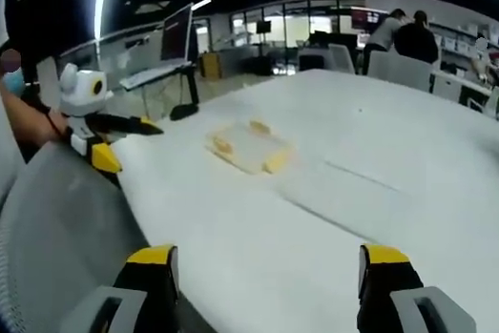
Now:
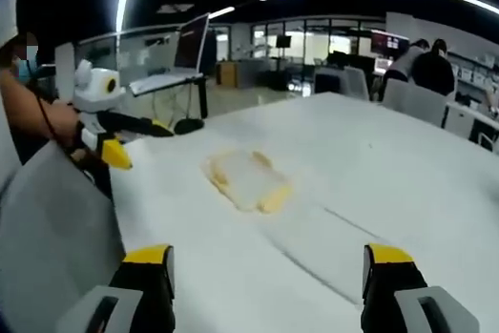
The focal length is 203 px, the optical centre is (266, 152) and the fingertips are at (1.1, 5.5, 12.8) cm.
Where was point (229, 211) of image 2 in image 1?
[236, 175]
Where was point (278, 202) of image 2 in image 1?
[282, 163]
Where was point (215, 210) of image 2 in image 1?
[221, 177]
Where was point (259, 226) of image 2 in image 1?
[267, 184]
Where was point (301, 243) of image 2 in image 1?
[309, 194]
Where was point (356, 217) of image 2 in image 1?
[358, 168]
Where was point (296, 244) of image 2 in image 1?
[306, 195]
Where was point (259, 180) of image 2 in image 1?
[261, 147]
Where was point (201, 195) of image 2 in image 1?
[207, 166]
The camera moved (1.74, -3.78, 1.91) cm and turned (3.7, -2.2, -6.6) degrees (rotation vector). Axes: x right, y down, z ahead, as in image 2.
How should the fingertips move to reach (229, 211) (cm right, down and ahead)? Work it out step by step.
Match in image 1: (236, 175)
Lens distortion: too large to triangulate
Depth by eye ≈ 30.4 cm
Right of the camera ≈ -5.8 cm
Down from the camera ≈ 9.2 cm
From the fingertips = (right, down, depth) − fingertips = (-5.8, 9.2, 30.4) − (1.1, 5.5, 12.8) = (-6.9, 3.7, 17.6) cm
Would closing now pinch that exact spot? no
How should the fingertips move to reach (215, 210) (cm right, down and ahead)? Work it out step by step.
Match in image 1: (221, 177)
Lens distortion: too large to triangulate
Depth by eye ≈ 30.4 cm
Right of the camera ≈ -8.1 cm
Down from the camera ≈ 9.2 cm
From the fingertips = (right, down, depth) − fingertips = (-8.1, 9.2, 30.4) − (1.1, 5.5, 12.8) = (-9.2, 3.7, 17.6) cm
Would closing now pinch that exact spot? no
